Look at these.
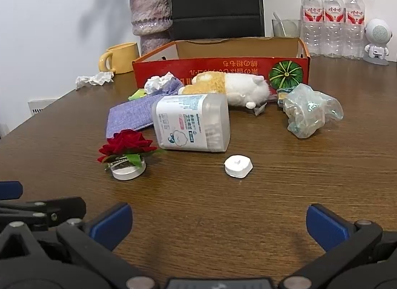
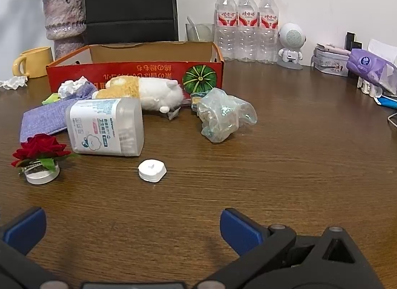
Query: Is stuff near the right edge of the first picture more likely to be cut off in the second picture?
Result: no
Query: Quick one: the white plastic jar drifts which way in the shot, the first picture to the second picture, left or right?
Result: left
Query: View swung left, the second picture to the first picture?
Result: yes
